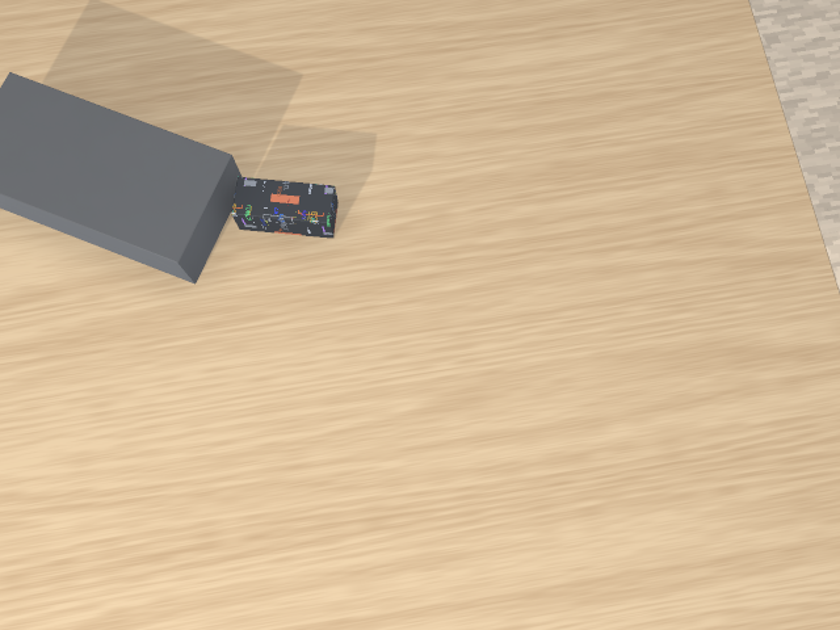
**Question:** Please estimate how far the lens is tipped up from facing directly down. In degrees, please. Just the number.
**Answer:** 15

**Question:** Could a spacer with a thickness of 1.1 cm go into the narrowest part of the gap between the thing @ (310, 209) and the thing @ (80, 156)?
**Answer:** Nope

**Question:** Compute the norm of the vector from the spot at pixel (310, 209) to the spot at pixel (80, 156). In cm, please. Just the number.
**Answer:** 21.4

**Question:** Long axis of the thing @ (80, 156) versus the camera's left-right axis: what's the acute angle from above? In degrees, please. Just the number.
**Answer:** 22

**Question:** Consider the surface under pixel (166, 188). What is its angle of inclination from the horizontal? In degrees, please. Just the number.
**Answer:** 0

